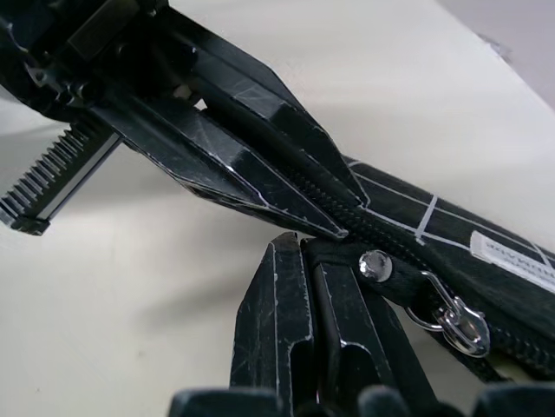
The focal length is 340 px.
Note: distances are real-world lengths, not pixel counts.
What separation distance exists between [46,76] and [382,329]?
0.10 m

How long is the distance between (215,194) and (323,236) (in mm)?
28

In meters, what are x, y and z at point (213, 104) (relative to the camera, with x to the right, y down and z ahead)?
(-0.016, -0.028, 0.090)

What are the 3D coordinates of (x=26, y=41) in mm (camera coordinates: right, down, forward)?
(-56, -38, 77)

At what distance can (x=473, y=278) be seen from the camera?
80 millimetres

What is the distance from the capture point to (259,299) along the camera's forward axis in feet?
0.22

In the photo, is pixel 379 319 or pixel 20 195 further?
pixel 20 195

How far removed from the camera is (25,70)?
0.273 feet

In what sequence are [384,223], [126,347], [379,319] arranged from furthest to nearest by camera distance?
[126,347], [384,223], [379,319]

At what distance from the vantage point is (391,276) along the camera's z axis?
0.08 metres

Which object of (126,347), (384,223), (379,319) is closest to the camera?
(379,319)

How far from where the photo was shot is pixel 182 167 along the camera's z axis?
82 millimetres

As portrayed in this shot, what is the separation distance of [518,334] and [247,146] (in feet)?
0.25

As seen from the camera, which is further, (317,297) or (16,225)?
(16,225)

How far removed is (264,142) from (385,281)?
1.70 inches

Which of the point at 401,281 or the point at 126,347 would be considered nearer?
the point at 401,281

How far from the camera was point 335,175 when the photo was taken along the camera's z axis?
0.08 meters

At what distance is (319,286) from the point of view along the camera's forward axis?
0.232ft

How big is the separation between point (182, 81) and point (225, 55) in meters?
0.01

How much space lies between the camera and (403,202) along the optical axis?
96 millimetres

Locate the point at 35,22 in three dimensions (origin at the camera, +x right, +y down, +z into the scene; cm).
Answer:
(-5.4, -4.3, 7.7)

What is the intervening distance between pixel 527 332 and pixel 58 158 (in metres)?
0.13

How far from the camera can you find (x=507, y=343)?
0.246 feet
